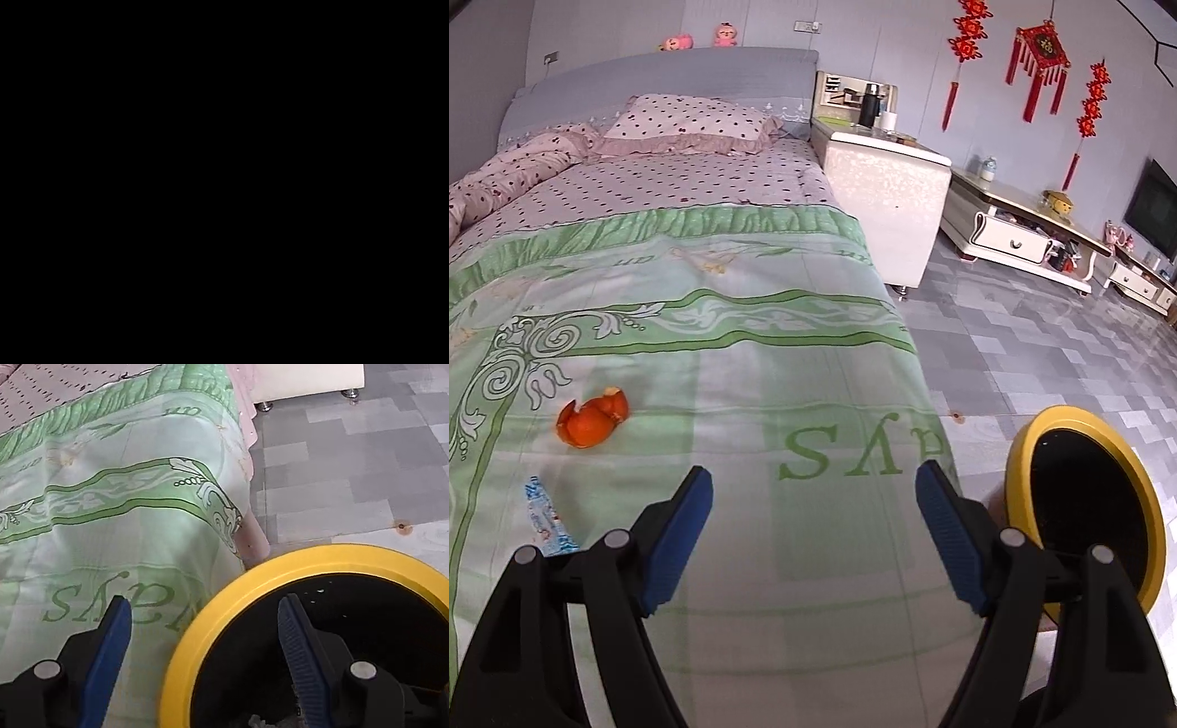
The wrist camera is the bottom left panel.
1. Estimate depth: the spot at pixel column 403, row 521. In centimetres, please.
It's roughly 85.6 cm from the lens.
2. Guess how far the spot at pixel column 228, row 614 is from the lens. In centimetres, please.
Roughly 30.4 cm from the viewpoint.
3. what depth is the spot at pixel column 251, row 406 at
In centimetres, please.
Looks like 96.7 cm.
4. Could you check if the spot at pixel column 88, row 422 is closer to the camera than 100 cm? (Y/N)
Y
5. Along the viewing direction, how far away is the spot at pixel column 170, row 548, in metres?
0.402 m, roughly.
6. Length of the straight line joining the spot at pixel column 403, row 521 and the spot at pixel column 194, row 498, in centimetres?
Looks like 65.8 cm.
